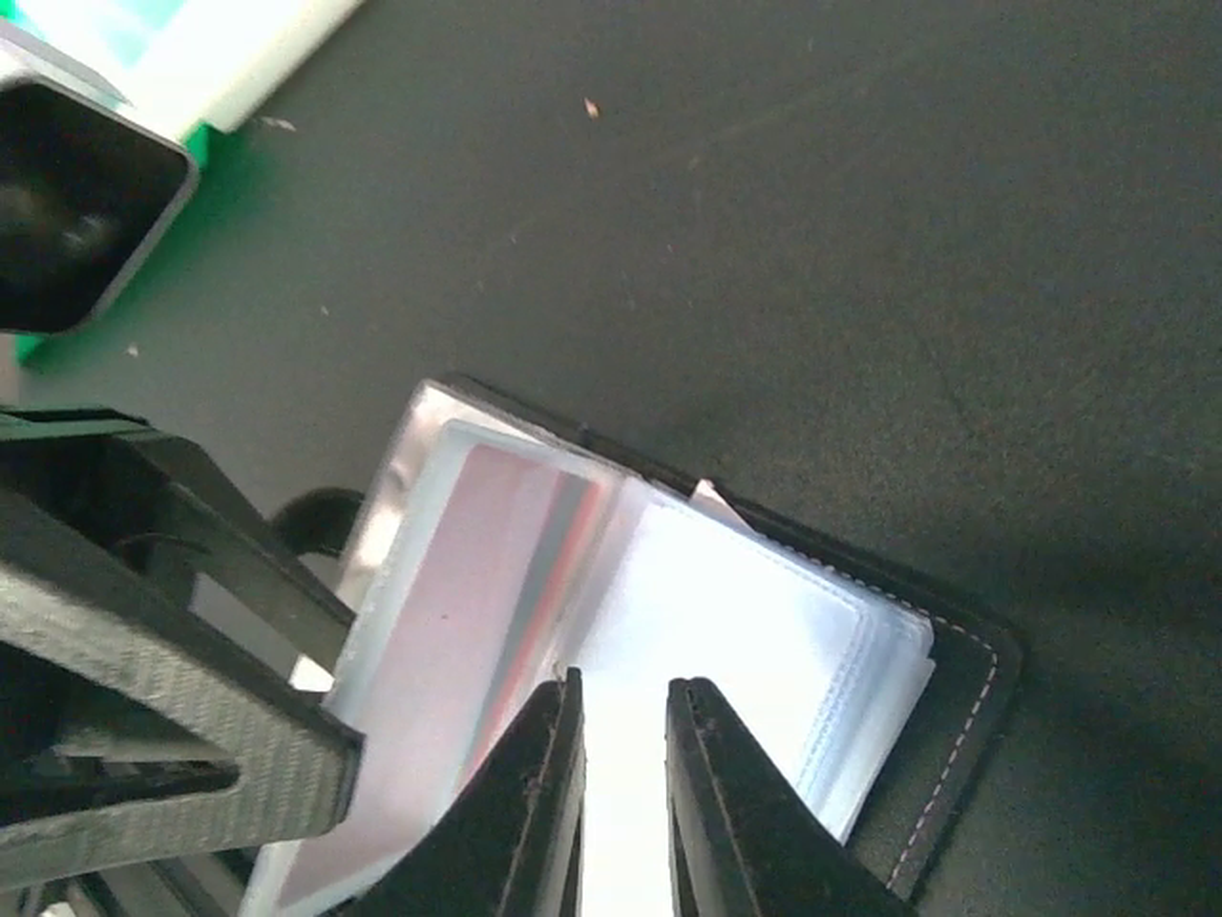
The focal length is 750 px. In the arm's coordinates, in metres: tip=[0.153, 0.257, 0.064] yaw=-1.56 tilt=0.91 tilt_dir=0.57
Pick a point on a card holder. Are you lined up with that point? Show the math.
Card holder: pixel (923, 788)
Going straight down, the gripper lands at: (768, 709)
Gap right in the image ≈ 0.023 m
Gap up in the image ≈ -0.012 m
Image right, in the arm's axes = (cos(yaw), sin(yaw)) = (cos(-1.56), sin(-1.56)) = (0.011, -1.000)
Image up, in the arm's axes = (-sin(yaw), cos(yaw)) = (1.000, 0.011)
Move = gap right · image right + gap up · image up = 0.023 · (0.011, -1.000) + (-0.012) · (1.000, 0.011) = (-0.012, -0.023) m
Target = tip + move = (0.153, 0.257) + (-0.012, -0.023) = (0.141, 0.234) m
Distance to move = √((-0.012)² + (-0.023)²) = 0.026 m
Lined up (within 0.02 m)? 0.026 ≥ 0.02, so no
